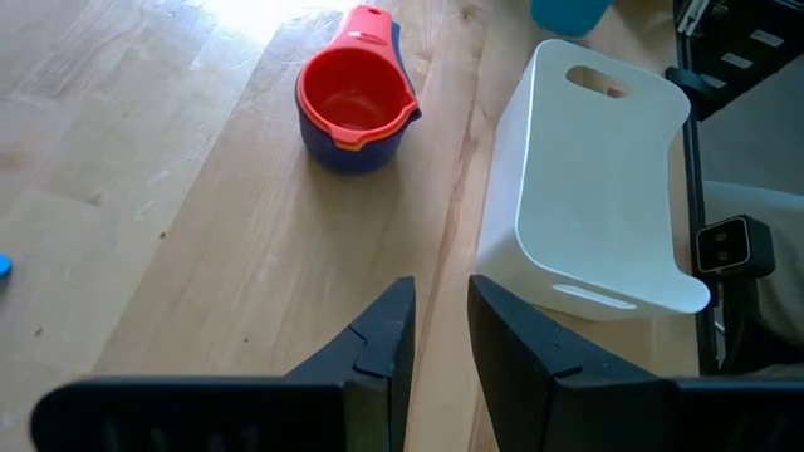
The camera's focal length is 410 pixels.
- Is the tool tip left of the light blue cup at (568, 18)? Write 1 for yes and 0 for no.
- 1
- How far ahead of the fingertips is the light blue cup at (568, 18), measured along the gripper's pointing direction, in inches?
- 14.5 inches
